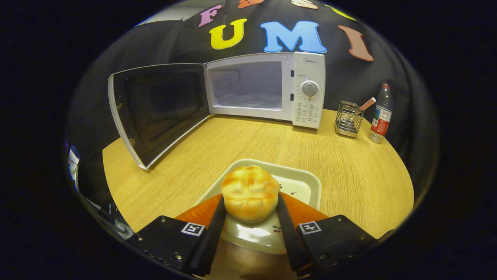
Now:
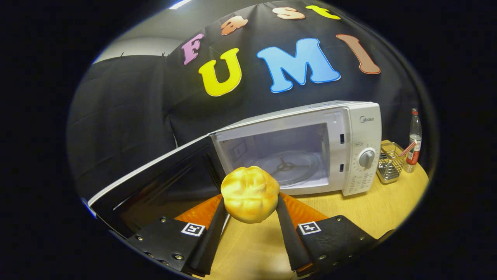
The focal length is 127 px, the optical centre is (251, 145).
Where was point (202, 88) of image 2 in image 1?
[208, 43]
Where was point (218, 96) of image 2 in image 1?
[220, 49]
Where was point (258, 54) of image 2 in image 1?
[262, 25]
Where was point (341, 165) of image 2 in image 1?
[291, 94]
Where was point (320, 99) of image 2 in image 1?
hidden
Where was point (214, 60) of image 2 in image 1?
[224, 25]
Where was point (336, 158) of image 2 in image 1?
[287, 89]
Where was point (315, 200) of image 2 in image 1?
[269, 125]
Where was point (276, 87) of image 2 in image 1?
[268, 48]
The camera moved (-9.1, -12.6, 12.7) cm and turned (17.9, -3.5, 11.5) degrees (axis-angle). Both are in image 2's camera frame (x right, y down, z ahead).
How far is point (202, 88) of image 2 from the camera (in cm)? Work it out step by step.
In image 1: (208, 43)
Lens distortion: too large to triangulate
Depth ≈ 68.0 cm
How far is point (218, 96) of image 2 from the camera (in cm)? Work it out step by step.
In image 1: (220, 49)
Lens distortion: too large to triangulate
Depth ≈ 66.0 cm
